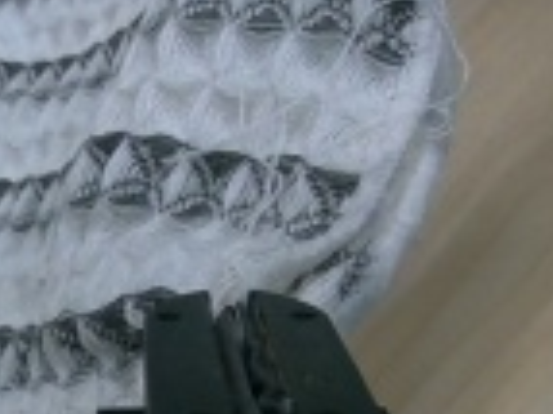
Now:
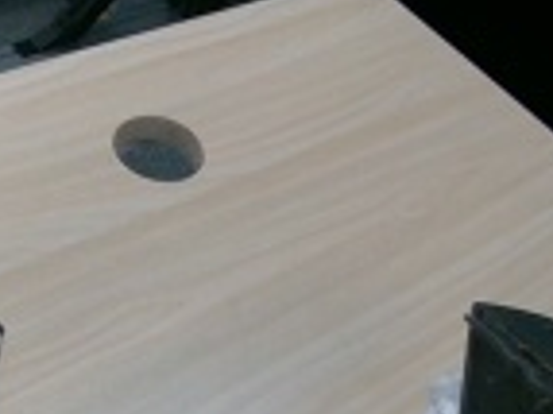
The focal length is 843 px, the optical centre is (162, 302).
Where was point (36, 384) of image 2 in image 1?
out of view
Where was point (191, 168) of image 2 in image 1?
out of view
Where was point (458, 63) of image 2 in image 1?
out of view
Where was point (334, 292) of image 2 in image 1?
out of view
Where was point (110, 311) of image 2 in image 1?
out of view
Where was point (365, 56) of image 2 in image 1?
out of view
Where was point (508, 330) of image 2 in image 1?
on the gripper
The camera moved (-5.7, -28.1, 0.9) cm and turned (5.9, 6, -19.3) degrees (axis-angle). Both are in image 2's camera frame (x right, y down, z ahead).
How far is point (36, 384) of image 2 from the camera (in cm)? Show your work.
Match in image 1: out of view, so can't triangulate
Depth by eye ≈ 35.2 cm
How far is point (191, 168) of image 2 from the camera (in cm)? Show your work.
Match in image 1: out of view, so can't triangulate
Depth by eye ≈ 45.6 cm
